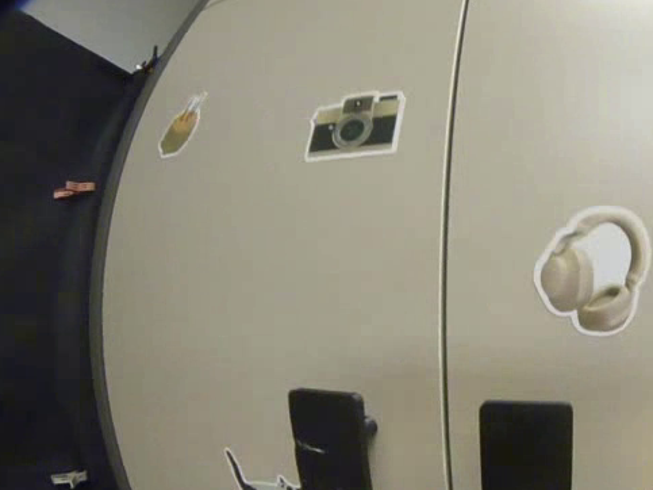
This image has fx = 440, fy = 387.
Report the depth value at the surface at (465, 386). Close to 162 millimeters.
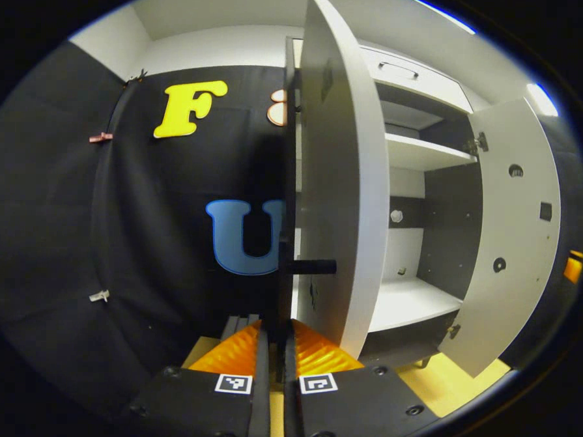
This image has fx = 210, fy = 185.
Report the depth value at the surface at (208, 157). Close to 708 millimeters.
